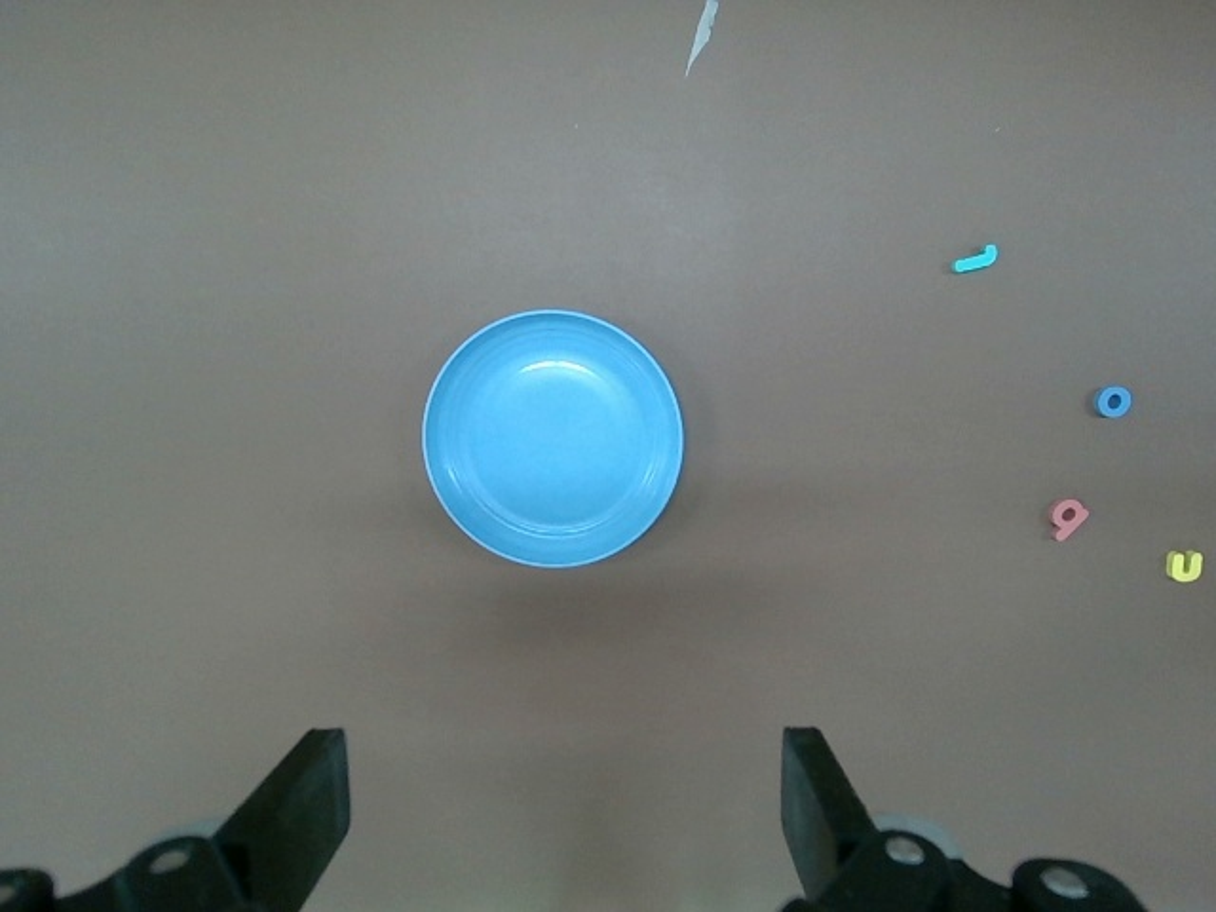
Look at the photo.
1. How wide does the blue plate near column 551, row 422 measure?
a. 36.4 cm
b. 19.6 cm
b.
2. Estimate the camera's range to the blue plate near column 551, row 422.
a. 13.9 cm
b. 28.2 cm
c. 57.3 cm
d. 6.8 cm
c.
